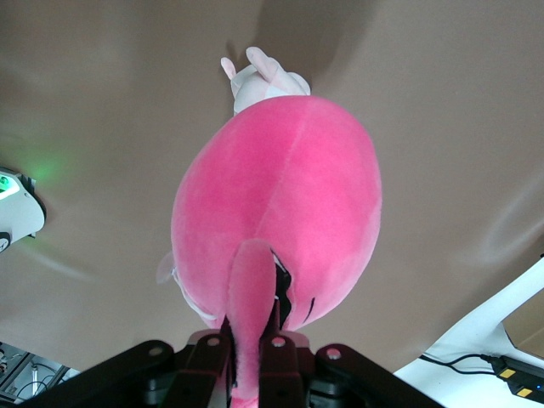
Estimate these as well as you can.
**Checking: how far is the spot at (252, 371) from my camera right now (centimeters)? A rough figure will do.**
12 cm

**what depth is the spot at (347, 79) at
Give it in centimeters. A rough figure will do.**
50 cm

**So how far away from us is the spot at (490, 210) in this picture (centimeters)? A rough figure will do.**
57 cm

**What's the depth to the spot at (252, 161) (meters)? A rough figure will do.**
0.19 m

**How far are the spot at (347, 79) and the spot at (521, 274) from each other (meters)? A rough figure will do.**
0.51 m

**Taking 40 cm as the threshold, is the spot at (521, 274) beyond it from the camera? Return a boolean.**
true

